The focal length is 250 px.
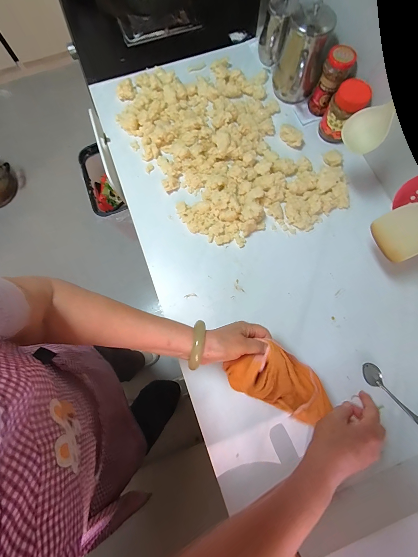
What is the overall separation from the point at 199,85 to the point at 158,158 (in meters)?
0.250

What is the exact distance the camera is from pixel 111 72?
2.285 feet

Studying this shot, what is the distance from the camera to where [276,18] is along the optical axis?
2.016ft

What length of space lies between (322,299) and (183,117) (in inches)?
22.37

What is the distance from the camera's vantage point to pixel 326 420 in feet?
1.108

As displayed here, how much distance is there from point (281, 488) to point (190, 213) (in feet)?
1.681

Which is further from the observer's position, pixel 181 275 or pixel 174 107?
pixel 174 107

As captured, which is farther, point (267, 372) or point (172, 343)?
point (267, 372)

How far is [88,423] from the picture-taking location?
403mm

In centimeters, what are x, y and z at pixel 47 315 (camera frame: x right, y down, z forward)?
(-20.1, 4.6, 31.2)

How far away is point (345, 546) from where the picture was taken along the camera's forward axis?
1.184 feet

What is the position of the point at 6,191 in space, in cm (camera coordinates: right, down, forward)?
(-109.6, -47.3, 135.9)

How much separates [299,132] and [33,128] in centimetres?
176.2

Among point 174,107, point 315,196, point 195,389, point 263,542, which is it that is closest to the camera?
point 263,542

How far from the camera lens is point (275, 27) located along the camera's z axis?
2.060ft

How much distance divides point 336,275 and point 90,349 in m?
0.669

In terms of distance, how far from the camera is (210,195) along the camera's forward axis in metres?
0.594

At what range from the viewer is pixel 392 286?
0.556 m

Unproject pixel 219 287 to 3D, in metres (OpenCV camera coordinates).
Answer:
(0.023, 0.019, 0.554)

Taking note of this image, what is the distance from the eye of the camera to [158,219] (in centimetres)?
60.3

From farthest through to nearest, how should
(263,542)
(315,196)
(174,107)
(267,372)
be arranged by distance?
(174,107) → (315,196) → (267,372) → (263,542)

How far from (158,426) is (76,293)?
2.329 ft

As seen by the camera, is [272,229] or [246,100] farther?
[246,100]
